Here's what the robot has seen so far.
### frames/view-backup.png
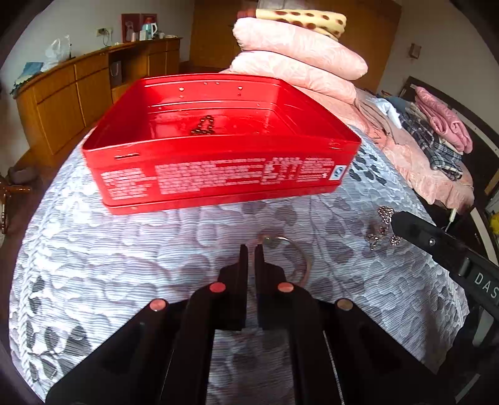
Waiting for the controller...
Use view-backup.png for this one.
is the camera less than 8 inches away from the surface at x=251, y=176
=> yes
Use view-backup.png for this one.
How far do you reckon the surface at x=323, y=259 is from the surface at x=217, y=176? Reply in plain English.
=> Straight-line distance, the surface at x=323, y=259 to the surface at x=217, y=176: 4.2 inches.
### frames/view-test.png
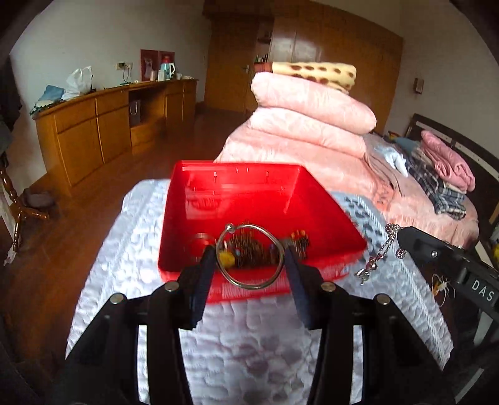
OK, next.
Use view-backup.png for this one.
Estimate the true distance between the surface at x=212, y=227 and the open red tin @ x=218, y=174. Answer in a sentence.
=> The distance of the surface at x=212, y=227 from the open red tin @ x=218, y=174 is about 1.7 inches.
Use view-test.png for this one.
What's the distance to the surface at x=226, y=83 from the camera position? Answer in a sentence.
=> Relative to the camera, the surface at x=226, y=83 sits at a depth of 129.6 inches.
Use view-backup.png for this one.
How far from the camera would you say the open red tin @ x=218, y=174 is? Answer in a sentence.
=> The range from the camera to the open red tin @ x=218, y=174 is 5.5 inches.
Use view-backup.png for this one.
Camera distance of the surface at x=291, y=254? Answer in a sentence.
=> The estimated depth of the surface at x=291, y=254 from the camera is 5.7 inches.
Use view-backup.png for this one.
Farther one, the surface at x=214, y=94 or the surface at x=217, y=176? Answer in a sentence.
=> Between the surface at x=214, y=94 and the surface at x=217, y=176, the greater distance from the camera belongs to the surface at x=214, y=94.
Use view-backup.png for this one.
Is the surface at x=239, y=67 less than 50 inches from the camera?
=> yes
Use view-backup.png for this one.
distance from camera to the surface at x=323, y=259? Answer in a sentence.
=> The photo places the surface at x=323, y=259 at a depth of 5.8 inches.
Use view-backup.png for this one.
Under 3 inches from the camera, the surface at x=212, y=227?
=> no
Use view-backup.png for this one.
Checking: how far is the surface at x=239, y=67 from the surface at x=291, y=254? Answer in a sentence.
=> The segment joining the surface at x=239, y=67 and the surface at x=291, y=254 has a length of 35.5 inches.
